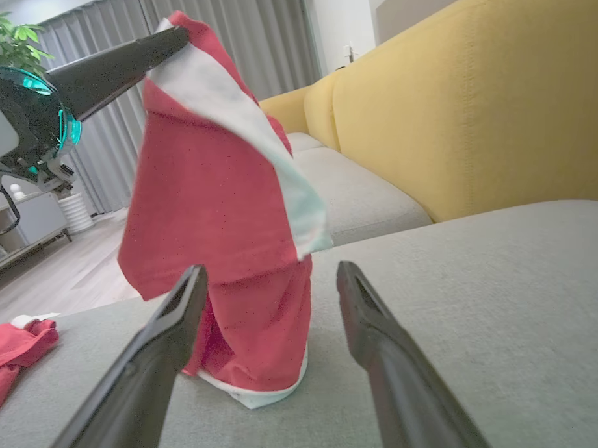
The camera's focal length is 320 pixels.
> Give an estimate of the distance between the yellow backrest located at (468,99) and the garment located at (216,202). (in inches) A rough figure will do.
20 in
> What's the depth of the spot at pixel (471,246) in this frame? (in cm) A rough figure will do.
39 cm
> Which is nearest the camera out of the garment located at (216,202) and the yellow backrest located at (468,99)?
The garment
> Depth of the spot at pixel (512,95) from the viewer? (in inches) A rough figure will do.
21 in
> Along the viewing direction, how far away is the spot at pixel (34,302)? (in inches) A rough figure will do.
63 in
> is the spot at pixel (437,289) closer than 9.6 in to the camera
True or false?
False
